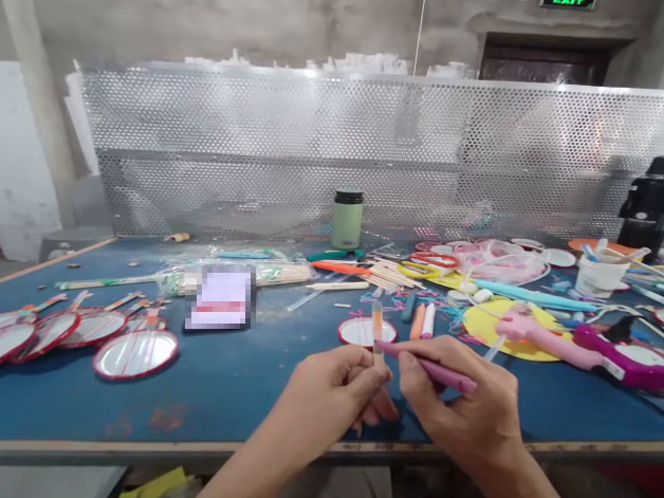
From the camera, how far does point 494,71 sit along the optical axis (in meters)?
2.142

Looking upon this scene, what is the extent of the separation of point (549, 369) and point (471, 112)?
2.457 feet

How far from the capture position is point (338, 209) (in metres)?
0.752

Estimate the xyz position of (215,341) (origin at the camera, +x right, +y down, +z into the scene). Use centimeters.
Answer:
(-13.8, 14.5, 41.8)

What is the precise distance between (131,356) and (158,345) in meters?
0.026

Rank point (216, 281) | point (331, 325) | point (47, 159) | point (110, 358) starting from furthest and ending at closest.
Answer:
point (47, 159), point (216, 281), point (331, 325), point (110, 358)

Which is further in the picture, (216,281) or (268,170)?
(268,170)

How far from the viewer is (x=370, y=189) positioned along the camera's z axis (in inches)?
34.62

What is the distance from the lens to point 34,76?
202.3 cm

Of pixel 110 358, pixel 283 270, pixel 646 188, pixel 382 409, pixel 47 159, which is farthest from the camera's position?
pixel 47 159

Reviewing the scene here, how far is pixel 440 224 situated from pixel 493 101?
17.93 inches

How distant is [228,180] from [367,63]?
192.0cm

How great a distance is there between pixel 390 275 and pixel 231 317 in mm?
293

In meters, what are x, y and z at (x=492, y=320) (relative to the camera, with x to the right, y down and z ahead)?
(0.222, 0.129, 0.449)

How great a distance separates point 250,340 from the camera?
0.421 meters

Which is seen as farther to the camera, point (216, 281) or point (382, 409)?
point (216, 281)

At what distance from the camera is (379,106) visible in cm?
75.3

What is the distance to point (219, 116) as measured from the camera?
2.356 ft

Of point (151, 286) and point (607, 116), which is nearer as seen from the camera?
point (151, 286)

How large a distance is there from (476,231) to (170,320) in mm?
872

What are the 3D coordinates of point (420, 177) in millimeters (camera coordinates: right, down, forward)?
(245, -262, 874)

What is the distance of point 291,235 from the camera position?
892 millimetres

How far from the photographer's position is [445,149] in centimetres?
80.6
